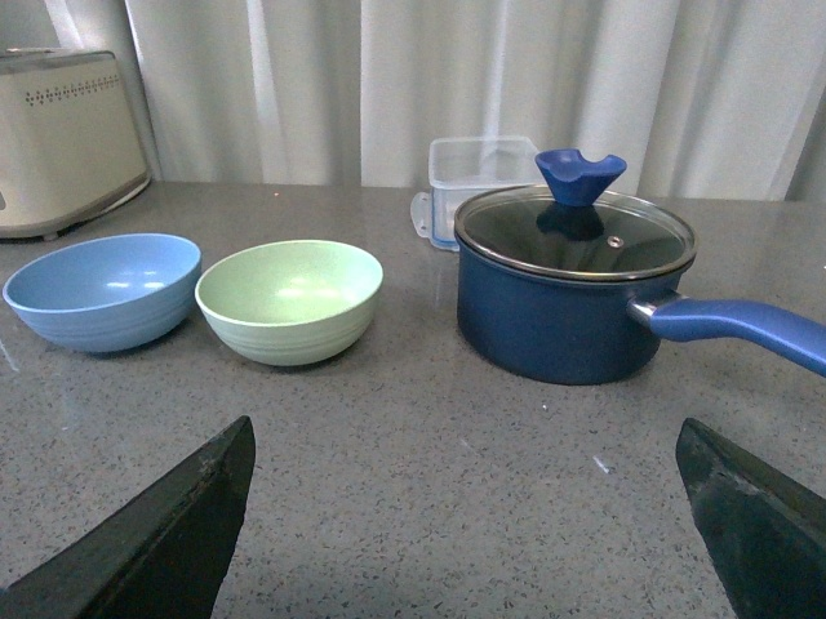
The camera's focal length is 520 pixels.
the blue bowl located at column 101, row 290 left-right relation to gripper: Left
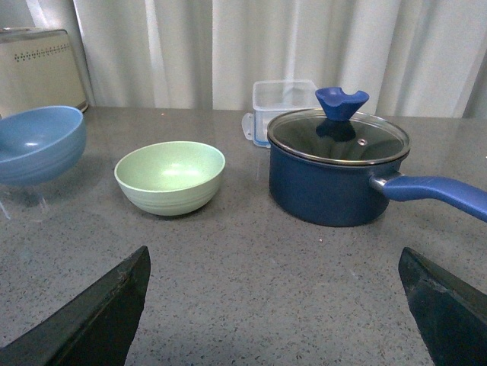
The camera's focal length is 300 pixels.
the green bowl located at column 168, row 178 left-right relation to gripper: Left
